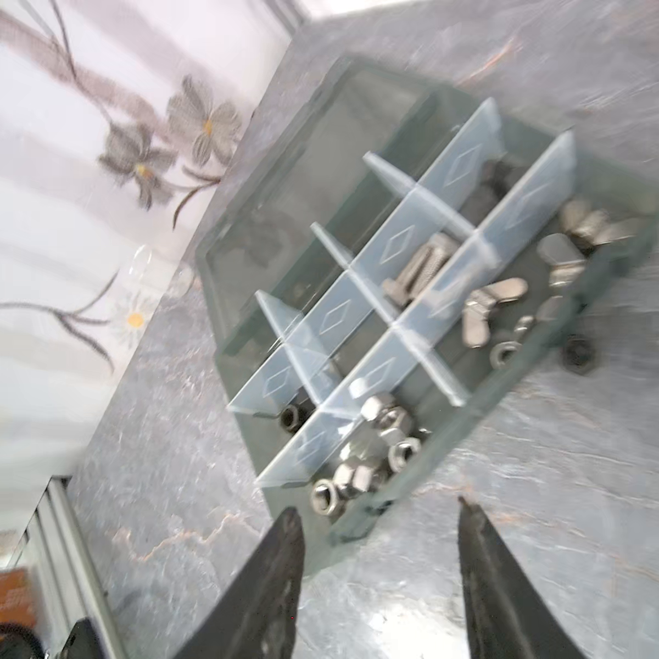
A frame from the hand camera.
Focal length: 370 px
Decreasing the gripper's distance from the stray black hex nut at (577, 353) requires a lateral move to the right.
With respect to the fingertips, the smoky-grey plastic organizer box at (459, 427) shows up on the right side of the frame.
